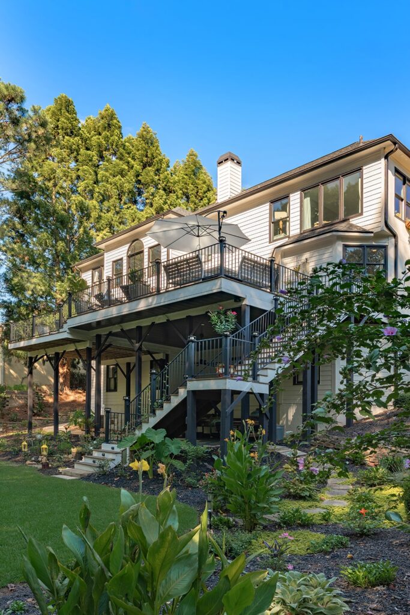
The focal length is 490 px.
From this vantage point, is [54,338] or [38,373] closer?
[54,338]

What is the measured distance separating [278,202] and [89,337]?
8673mm

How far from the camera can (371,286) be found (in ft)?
9.48

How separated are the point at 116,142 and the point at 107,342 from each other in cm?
2040

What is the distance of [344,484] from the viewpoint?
32.3 ft

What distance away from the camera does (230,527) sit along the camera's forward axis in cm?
641

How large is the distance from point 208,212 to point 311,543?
1574cm

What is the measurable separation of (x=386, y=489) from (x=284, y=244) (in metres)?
9.50

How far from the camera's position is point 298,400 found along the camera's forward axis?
15.8 meters

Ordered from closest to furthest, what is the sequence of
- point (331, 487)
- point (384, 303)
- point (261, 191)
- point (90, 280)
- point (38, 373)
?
1. point (384, 303)
2. point (331, 487)
3. point (261, 191)
4. point (90, 280)
5. point (38, 373)

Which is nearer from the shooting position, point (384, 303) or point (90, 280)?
point (384, 303)

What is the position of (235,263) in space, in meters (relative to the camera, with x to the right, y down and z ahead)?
(0.92, -1.31, 14.73)

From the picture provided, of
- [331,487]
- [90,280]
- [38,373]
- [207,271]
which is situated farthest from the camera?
[38,373]

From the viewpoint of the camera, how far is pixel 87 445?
46.2 feet

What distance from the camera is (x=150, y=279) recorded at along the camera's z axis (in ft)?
54.5

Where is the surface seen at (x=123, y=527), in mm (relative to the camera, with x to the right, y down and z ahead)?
(-410, 1110, 2469)

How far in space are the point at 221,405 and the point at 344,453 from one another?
8359 millimetres

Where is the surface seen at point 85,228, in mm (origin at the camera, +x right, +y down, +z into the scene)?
(-7322, -4839, 29922)

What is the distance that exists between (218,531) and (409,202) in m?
13.8

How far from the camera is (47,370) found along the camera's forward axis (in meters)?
31.7

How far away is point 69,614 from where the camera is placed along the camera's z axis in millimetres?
2148

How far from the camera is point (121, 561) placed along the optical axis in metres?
2.11

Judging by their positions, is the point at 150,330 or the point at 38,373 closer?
the point at 150,330
